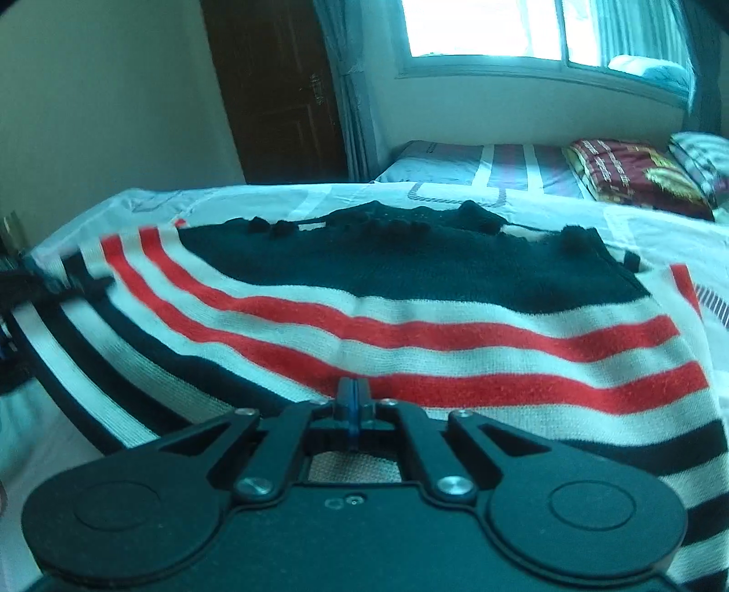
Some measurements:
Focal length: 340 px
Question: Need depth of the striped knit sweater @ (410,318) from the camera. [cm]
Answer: about 18.4 cm

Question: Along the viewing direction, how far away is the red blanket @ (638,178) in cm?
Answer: about 76.1 cm

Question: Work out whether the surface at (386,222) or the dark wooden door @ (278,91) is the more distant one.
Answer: the dark wooden door @ (278,91)

